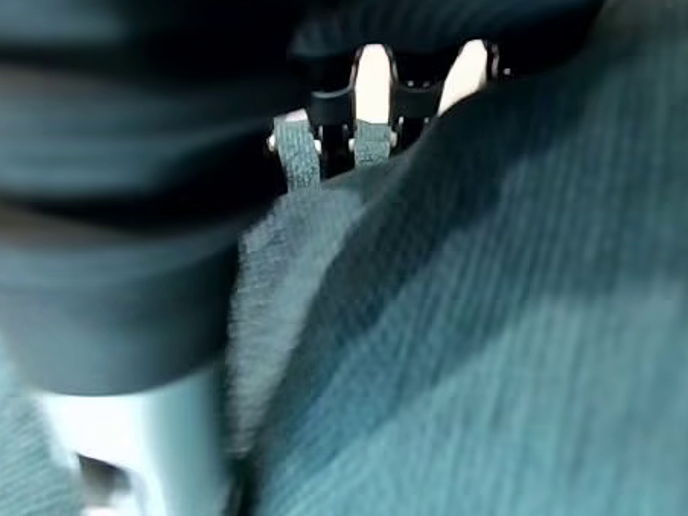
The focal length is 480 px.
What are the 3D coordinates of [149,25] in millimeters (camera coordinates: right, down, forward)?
(-18, -22, 46)

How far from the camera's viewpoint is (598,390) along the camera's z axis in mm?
65

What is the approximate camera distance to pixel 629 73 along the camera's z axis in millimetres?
82

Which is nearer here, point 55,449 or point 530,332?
point 530,332

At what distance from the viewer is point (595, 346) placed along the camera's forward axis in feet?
0.225

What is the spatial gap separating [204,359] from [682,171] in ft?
0.238

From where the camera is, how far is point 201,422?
6.9cm

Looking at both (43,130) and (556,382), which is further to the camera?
(556,382)

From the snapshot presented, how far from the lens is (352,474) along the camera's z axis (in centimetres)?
7.6

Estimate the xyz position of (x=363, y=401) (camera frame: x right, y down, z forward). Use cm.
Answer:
(0.3, 2.4, 8.0)

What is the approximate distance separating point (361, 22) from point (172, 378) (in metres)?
0.058

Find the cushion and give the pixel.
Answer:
(533, 413)

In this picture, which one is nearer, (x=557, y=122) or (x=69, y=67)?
(x=69, y=67)

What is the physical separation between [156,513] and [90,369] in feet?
0.091

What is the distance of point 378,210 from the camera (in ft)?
0.311

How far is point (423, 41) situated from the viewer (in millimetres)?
82

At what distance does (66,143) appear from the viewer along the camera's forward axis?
0.048 metres
